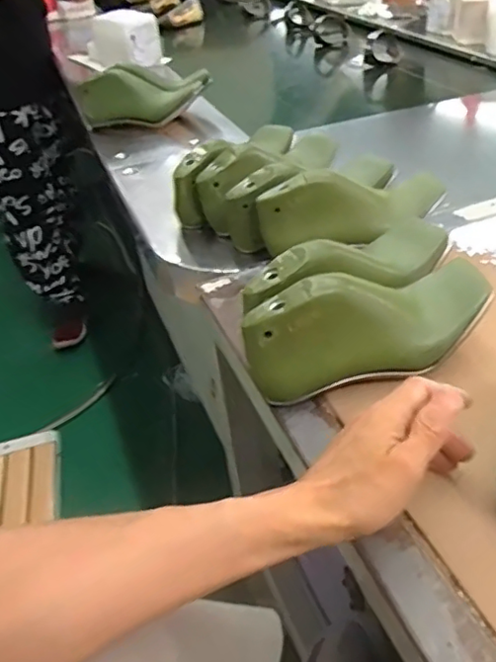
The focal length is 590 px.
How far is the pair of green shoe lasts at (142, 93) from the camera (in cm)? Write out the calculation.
Edge pixels: (74, 85), (209, 83)
Real size ≈ 25.2 cm
Size in pixels = √((209 - 74)² + (85 - 83)²) = 135 px
Distance = focal length × real size / size in pixels = 590 × 25.2 / 135 = 110.1 cm
